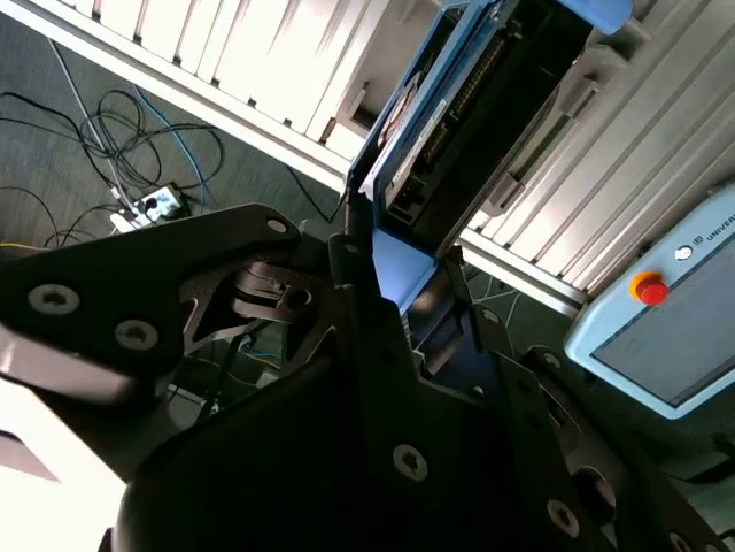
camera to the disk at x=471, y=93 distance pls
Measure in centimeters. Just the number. 12
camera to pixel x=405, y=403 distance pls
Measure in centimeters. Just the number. 8
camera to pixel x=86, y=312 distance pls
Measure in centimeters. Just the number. 7
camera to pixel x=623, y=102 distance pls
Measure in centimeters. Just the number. 44
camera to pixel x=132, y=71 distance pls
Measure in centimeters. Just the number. 44
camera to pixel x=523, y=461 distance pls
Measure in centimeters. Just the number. 8
